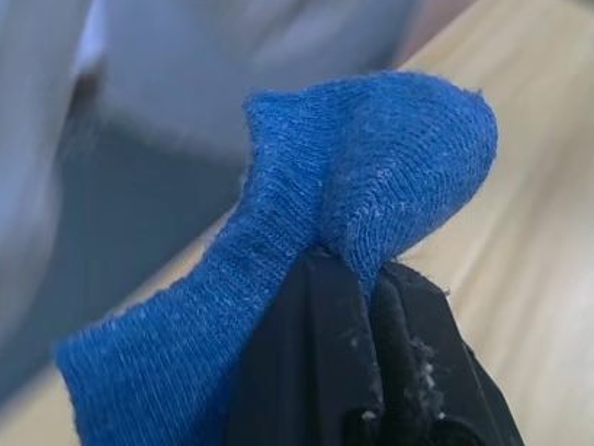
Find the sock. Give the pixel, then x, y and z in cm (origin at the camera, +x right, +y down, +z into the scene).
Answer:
(343, 179), at (0.8, -0.8, 10.3)

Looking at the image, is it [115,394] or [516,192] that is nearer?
[115,394]

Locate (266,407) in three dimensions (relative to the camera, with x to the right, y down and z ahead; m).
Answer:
(-0.004, 0.021, 0.064)

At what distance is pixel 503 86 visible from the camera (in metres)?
0.376

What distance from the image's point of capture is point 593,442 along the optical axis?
225mm

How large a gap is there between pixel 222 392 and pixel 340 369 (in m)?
0.027

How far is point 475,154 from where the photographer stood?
0.109 m

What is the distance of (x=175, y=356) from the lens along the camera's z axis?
88 millimetres

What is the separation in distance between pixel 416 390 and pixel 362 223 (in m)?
0.035

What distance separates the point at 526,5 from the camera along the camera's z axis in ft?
1.518

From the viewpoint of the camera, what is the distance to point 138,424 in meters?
0.082

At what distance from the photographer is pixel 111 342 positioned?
8.8 cm

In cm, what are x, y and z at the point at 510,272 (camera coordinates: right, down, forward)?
(10.3, 2.4, 27.6)

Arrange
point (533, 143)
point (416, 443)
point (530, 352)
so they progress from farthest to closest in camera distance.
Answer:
point (533, 143) → point (530, 352) → point (416, 443)

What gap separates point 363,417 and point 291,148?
0.207 ft

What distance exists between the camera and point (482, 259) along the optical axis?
278 millimetres

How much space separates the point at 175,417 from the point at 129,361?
11mm

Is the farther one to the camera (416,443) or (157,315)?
(157,315)
